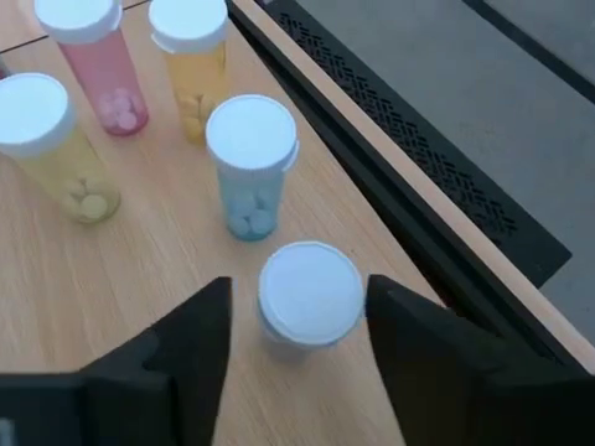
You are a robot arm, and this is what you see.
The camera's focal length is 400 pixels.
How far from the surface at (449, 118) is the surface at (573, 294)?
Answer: 24.1 inches
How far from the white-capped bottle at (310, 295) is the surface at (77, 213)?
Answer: 4.3 inches
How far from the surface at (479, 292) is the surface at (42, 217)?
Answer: 7.9 inches
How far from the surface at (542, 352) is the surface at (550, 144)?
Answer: 52.9 inches
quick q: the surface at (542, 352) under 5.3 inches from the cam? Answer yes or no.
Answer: no
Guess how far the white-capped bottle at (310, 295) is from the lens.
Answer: 3.9 inches
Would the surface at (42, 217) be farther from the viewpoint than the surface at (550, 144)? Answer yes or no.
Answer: no
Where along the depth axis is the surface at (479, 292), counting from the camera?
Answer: 7.8 inches
